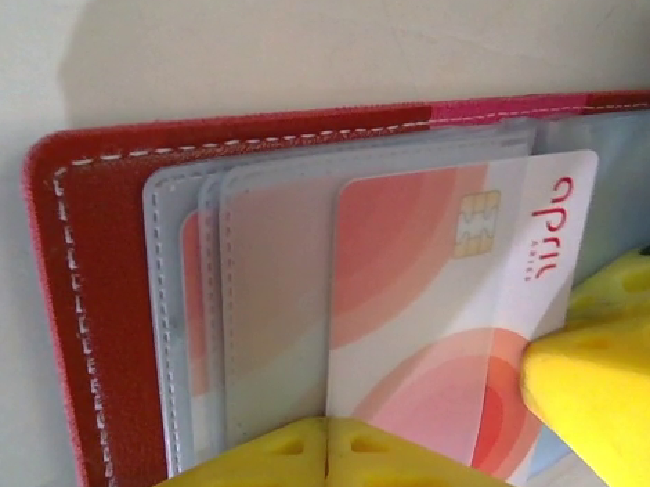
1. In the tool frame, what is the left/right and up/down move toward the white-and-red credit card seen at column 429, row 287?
Right by 0.017 meters, then up by 0.025 meters.
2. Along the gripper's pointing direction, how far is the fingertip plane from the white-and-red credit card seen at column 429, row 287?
0.011 meters.
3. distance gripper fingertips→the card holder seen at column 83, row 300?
0.050 meters.
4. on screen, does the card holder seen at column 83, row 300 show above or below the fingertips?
Above.
